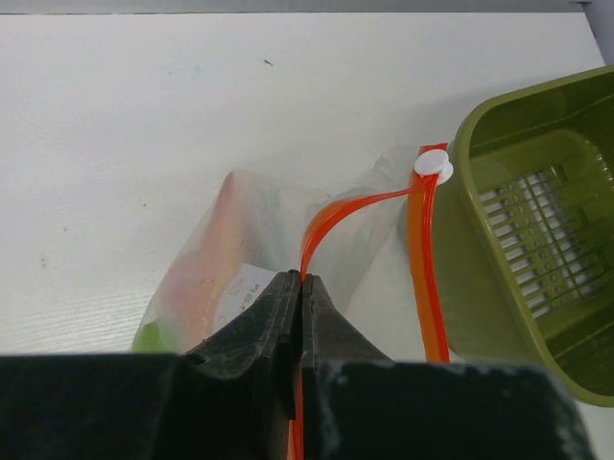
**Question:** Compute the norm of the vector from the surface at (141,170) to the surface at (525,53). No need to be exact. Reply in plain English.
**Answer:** Just about 58 centimetres.

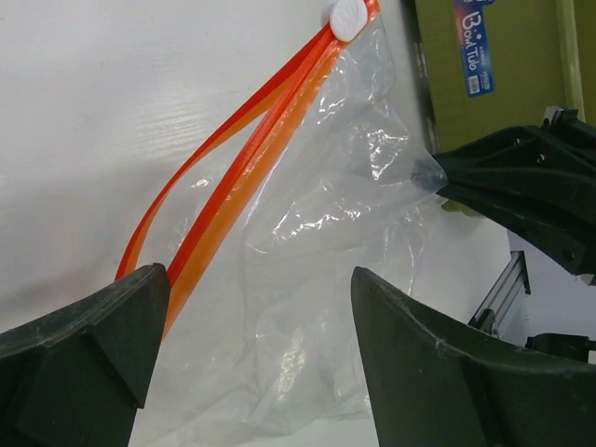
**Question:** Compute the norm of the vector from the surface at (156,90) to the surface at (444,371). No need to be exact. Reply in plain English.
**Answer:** Just about 24 centimetres.

